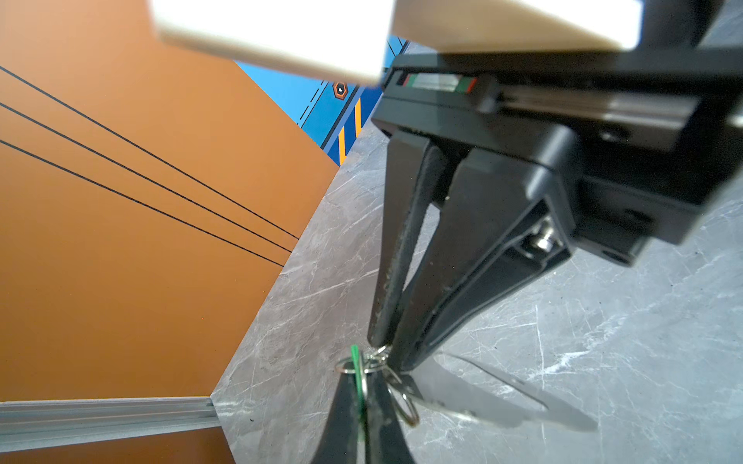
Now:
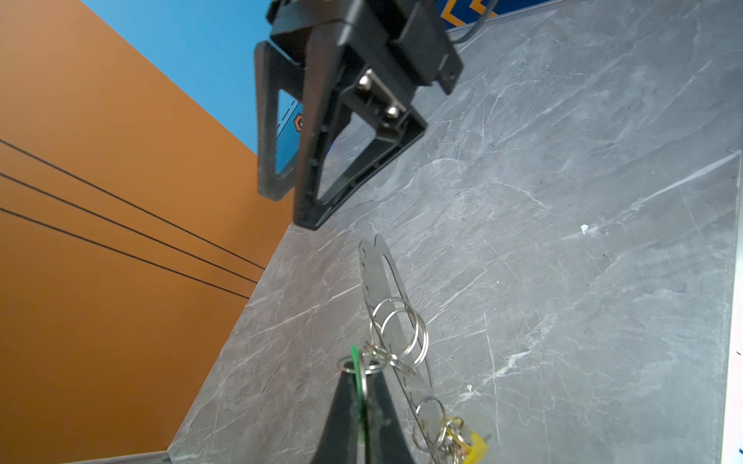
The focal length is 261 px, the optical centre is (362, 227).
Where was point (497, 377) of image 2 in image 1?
[546, 374]
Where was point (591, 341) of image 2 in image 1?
[668, 349]
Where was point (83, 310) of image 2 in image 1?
[135, 267]
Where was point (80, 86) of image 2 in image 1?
[125, 44]
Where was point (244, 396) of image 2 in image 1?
[279, 358]
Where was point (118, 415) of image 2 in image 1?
[169, 363]
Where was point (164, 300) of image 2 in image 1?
[206, 262]
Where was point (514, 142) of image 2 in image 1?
hidden
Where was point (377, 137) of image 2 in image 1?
moved
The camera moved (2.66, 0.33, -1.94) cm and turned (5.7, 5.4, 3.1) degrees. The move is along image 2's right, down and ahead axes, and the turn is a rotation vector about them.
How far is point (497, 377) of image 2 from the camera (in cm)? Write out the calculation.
In image 1: (546, 374)
Lens distortion: small, but non-square pixels can throw off triangulation
Depth ≈ 32.4 cm
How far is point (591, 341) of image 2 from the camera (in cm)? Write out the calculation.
In image 1: (668, 349)
Lens distortion: small, but non-square pixels can throw off triangulation
Depth ≈ 29.6 cm
